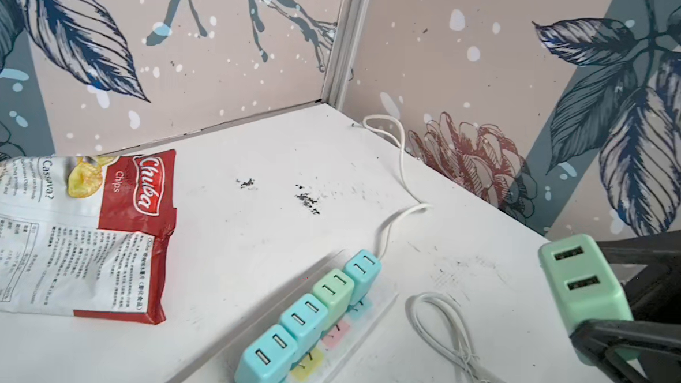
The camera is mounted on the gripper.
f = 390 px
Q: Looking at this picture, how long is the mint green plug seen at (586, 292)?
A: That's around 1.5 in.
